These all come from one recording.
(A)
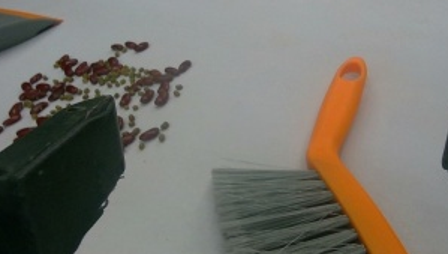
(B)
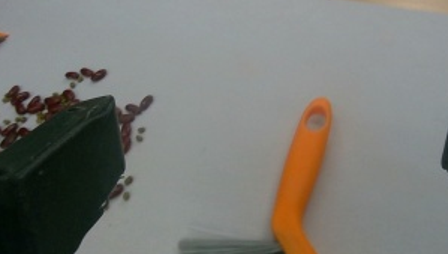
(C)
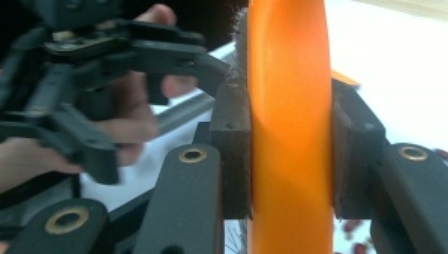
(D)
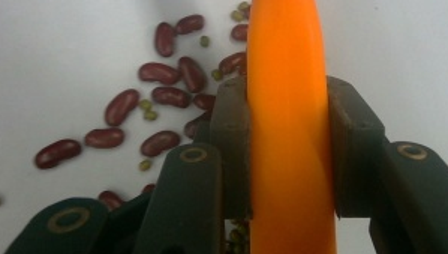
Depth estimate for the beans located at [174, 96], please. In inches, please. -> roughly 6 inches
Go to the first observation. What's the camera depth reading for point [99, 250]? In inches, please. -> roughly 8 inches
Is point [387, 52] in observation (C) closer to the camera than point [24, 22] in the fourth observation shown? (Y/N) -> N
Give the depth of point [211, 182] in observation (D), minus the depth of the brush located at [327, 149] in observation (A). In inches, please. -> -5 inches
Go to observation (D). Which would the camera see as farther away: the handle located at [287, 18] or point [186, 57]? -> point [186, 57]
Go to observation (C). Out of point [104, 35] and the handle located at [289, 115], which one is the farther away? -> point [104, 35]
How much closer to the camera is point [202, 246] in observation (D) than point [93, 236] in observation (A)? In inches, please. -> 6 inches
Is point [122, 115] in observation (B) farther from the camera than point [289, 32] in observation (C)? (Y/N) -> Y
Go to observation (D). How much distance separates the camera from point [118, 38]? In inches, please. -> roughly 6 inches
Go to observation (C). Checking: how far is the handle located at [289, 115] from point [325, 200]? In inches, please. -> roughly 1 inch
